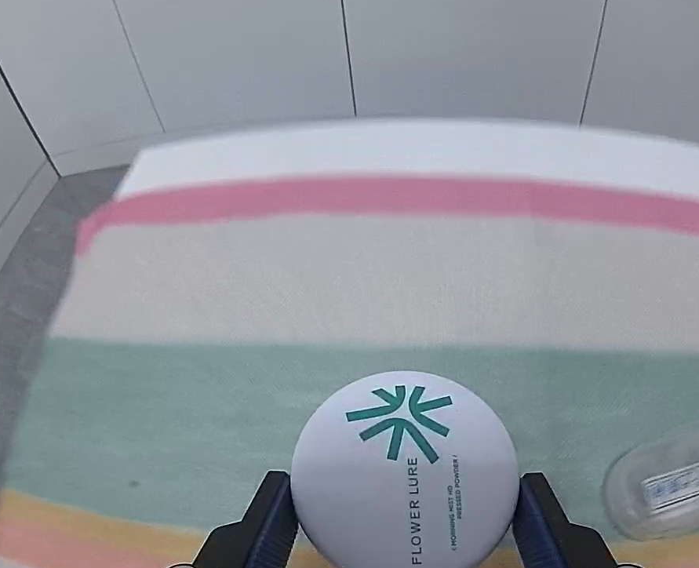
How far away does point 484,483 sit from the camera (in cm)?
10.4

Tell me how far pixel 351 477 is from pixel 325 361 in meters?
0.101

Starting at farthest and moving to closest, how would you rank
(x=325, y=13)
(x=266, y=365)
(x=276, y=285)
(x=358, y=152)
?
(x=325, y=13)
(x=358, y=152)
(x=276, y=285)
(x=266, y=365)

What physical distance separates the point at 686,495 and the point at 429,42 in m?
0.868

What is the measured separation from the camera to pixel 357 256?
0.794ft

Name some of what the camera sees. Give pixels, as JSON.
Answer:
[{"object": "clear oval case", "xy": [672, 486]}]

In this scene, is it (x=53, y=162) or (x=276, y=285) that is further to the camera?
(x=53, y=162)

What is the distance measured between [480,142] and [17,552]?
0.346m

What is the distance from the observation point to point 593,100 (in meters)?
0.834

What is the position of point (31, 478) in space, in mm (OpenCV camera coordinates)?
(-160, 86, 186)

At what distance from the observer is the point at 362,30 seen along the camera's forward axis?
2.718 feet

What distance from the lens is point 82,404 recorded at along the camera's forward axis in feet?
0.686

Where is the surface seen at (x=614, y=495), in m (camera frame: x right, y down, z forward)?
(0.102, 0.079, 0.153)

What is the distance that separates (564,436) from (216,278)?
0.183 m

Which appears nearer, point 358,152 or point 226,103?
point 358,152

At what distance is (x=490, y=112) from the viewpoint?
920 mm

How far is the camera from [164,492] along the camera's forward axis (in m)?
0.178

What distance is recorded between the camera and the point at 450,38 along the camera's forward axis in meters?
0.811
